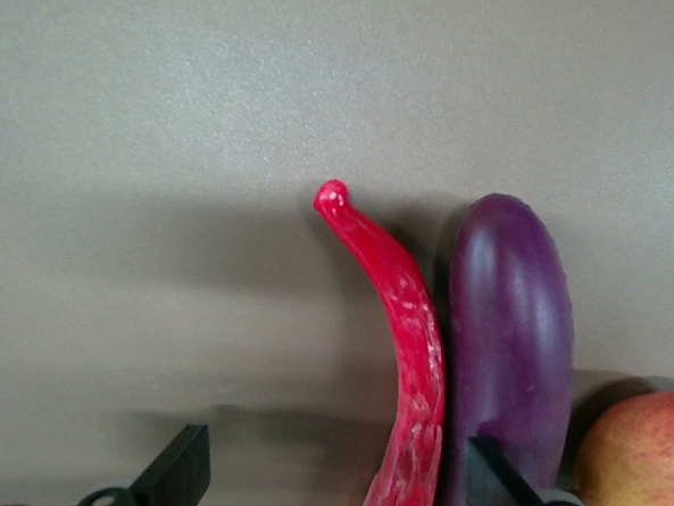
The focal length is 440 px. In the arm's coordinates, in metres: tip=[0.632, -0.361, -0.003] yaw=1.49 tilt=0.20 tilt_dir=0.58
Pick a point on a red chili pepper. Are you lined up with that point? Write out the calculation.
Red chili pepper: at (398, 504)
Going straight down, the gripper lands at: (338, 429)
Gap right in the image ≈ 0.018 m
Gap up in the image ≈ -0.014 m
Image right, in the arm's axes = (cos(yaw), sin(yaw)) = (cos(1.49), sin(1.49)) = (0.081, 0.997)
Image up, in the arm's axes = (-sin(yaw), cos(yaw)) = (-0.997, 0.081)
Move = gap right × image right + gap up × image up = 0.018 × (0.081, 0.997) + (-0.014) × (-0.997, 0.081) = (0.015, 0.017) m
Target = tip + move = (0.632, -0.361) + (0.015, 0.017) = (0.647, -0.344) m
Length of the move = √(0.015² + 0.017²) = 0.023 m
Lined up (within 0.02 m)? 0.023 ≥ 0.02, so no
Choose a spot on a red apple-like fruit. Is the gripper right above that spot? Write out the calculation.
Red apple-like fruit: at (652, 455)
Going straight down, the gripper lands at: (338, 429)
Gap right in the image ≈ 0.100 m
Gap up in the image ≈ 0.005 m (as if seen from straight overhead; perspective puts the point's pixel below the landing spot)
Image right, in the arm's axes = (cos(yaw), sin(yaw)) = (cos(1.49), sin(1.49)) = (0.081, 0.997)
Image up, in the arm's axes = (-sin(yaw), cos(yaw)) = (-0.997, 0.081)
Move = gap right × image right + gap up × image up = 0.100 × (0.081, 0.997) + 0.005 × (-0.997, 0.081) = (0.003, 0.100) m
Target = tip + move = (0.632, -0.361) + (0.003, 0.100) = (0.635, -0.261) m
Length of the move = √(0.003² + 0.100²) = 0.100 m
Lined up (within 0.02 m)? 0.100 ≥ 0.02, so no
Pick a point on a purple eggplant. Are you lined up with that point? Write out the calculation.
Purple eggplant: at (512, 322)
Going straight down, the gripper lands at: (338, 429)
Gap right in the image ≈ 0.052 m
Gap up in the image ≈ 0.051 m
Image right, in the arm's axes = (cos(yaw), sin(yaw)) = (cos(1.49), sin(1.49)) = (0.081, 0.997)
Image up, in the arm's axes = (-sin(yaw), cos(yaw)) = (-0.997, 0.081)
Move = gap right × image right + gap up × image up = 0.052 × (0.081, 0.997) + 0.051 × (-0.997, 0.081) = (-0.047, 0.056) m
Target = tip + move = (0.632, -0.361) + (-0.047, 0.056) = (0.585, -0.305) m
Length of the move = √((-0.047)² + 0.056²) = 0.073 m
Lined up (within 0.02 m)? 0.073 ≥ 0.02, so no
